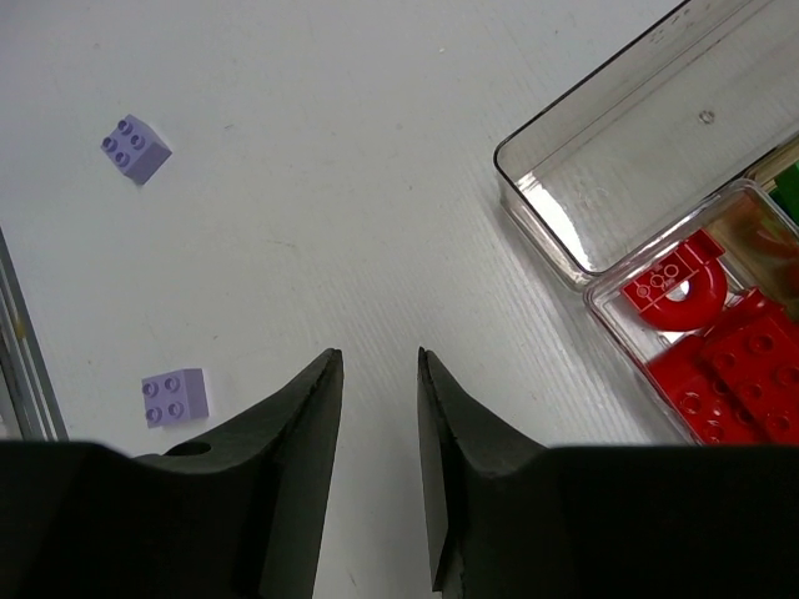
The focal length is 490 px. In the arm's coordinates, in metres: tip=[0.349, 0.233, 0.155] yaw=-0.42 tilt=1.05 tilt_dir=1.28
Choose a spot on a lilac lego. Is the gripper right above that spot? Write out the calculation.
Lilac lego: pixel (134, 149)
Where the gripper would land: (441, 369)
Gap right in the image: about -0.206 m
Gap up in the image: about 0.147 m
Image right, in the arm's axes = (cos(yaw), sin(yaw)) = (cos(-0.42), sin(-0.42)) = (0.913, -0.408)
Image up, in the arm's axes = (-sin(yaw), cos(yaw)) = (0.408, 0.913)
Move = gap right * image right + gap up * image up = -0.206 * (0.913, -0.408) + 0.147 * (0.408, 0.913) = (-0.128, 0.218) m
Goal = tip + move = (0.349, 0.233) + (-0.128, 0.218) = (0.221, 0.451) m
Distance to move = sqrt((-0.128)^2 + 0.218^2) = 0.253 m
Lined up (within 0.02 m)? 0.253 >= 0.02, so no
